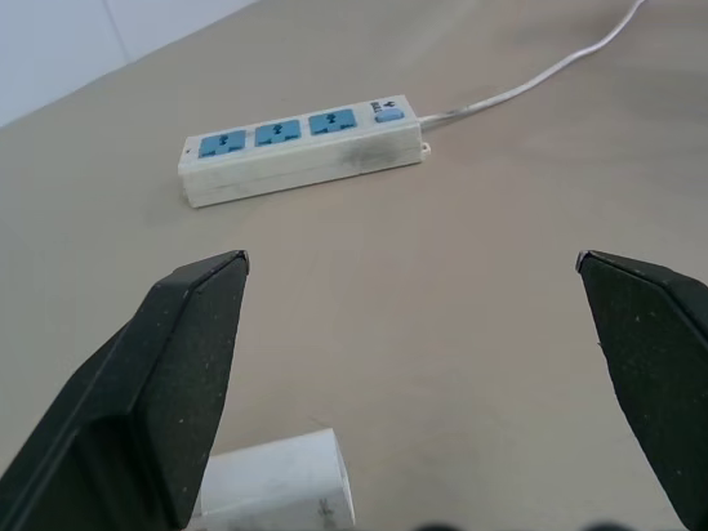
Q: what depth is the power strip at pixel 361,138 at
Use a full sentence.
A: The power strip at pixel 361,138 lies at roughly 34.5 cm from the camera.
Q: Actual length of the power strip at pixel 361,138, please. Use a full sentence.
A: The true length of the power strip at pixel 361,138, not its pixel size, is 16.5 cm.
